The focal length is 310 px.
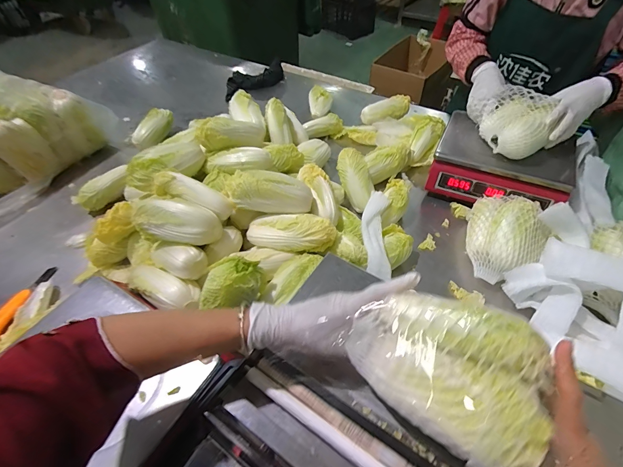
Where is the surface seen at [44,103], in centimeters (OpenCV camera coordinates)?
(-72.7, -35.4, 88.4)

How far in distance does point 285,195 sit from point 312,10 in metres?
2.253

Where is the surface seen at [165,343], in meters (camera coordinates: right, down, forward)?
(-0.148, 0.112, 0.321)

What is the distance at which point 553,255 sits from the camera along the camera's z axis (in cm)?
52.0

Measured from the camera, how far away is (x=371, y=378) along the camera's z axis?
319 mm

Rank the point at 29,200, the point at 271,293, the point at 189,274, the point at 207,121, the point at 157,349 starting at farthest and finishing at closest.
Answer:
the point at 29,200 → the point at 207,121 → the point at 189,274 → the point at 271,293 → the point at 157,349

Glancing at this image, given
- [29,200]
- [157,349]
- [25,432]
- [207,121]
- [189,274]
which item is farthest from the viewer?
[29,200]

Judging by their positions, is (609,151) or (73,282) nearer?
(73,282)

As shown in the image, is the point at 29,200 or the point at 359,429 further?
the point at 29,200

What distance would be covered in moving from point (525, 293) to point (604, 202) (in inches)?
11.56

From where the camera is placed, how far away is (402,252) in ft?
2.082

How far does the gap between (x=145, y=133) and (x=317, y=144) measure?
1.716ft

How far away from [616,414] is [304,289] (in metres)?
0.381

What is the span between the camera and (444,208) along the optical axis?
2.510ft

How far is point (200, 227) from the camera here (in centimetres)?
55.7

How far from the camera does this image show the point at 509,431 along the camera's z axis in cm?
24.2

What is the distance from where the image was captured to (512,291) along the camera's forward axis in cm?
55.9

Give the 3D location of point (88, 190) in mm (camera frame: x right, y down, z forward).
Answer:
(-568, -109, 819)

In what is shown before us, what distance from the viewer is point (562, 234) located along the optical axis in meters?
0.596

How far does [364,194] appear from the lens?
2.427 feet

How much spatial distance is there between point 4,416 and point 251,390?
22.5cm

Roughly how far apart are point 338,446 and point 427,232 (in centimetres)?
50.9

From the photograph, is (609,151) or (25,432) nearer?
(25,432)
